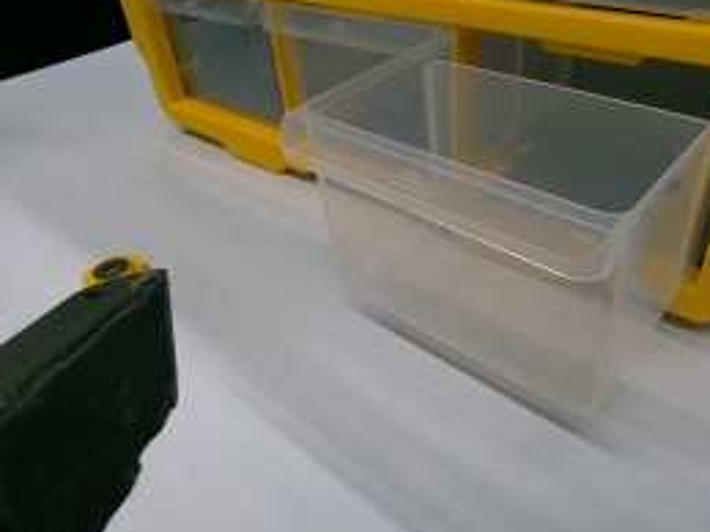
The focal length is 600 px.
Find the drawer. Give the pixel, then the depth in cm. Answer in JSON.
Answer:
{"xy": [511, 231], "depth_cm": 14.9}

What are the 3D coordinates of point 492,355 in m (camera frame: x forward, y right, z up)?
(0.204, 0.048, -0.031)

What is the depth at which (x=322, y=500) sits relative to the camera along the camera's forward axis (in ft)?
0.66

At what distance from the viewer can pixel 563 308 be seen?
0.17 metres

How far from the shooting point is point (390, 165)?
17.2cm

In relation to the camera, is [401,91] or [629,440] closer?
[629,440]

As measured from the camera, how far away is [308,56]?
0.33m

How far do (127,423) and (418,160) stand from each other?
109mm

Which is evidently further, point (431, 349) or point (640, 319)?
point (431, 349)

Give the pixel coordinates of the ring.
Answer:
(113, 272)

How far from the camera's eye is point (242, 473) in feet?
0.70

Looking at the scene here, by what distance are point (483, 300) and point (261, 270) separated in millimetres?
144

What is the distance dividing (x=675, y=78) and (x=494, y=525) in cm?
16.7

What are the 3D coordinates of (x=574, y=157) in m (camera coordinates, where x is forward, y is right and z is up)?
(0.216, 0.082, 0.040)

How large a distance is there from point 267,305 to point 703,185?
18.8cm

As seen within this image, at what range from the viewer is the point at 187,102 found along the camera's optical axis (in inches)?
17.02

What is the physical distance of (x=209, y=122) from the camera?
1.338 feet

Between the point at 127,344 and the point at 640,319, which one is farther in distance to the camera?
the point at 640,319

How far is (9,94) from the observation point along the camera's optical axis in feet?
1.88
